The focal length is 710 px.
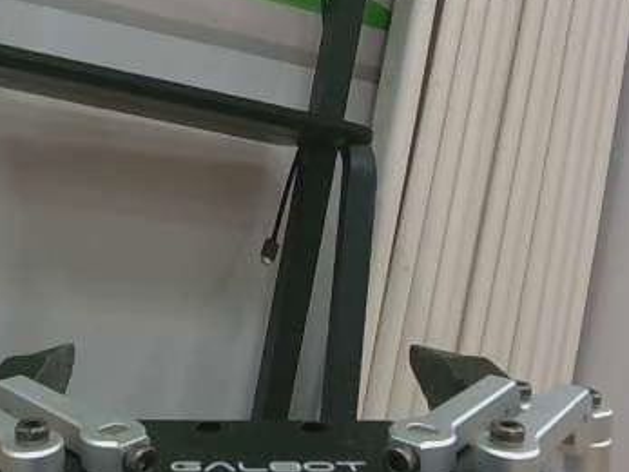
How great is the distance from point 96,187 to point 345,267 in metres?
0.379

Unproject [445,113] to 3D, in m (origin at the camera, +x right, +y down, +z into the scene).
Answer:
(0.179, -0.172, 1.020)

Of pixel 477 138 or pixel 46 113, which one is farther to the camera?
pixel 477 138

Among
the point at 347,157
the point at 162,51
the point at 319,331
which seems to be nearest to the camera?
the point at 347,157

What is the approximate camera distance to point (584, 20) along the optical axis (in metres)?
1.092

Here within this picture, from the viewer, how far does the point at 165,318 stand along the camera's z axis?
41.16 inches

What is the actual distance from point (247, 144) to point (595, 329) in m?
0.606

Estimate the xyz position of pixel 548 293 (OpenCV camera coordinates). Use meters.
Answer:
(0.341, 0.083, 1.118)

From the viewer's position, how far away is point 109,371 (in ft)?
3.353

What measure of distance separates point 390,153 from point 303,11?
260 mm

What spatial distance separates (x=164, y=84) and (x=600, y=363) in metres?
0.809

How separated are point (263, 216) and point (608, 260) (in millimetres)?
532

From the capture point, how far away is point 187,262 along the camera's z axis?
3.438ft

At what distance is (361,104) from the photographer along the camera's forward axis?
1.122 m

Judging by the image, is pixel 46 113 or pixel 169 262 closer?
pixel 46 113

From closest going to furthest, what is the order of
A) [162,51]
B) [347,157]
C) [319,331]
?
[347,157], [162,51], [319,331]

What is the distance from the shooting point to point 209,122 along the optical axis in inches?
34.36

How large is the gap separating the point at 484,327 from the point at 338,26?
483 millimetres

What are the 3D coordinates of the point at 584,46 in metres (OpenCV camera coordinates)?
(0.394, -0.282, 1.097)

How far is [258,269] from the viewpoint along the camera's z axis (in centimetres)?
109.3

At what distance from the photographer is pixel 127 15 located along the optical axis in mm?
966

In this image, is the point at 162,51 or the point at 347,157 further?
the point at 162,51

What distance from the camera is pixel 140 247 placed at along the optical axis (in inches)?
40.01
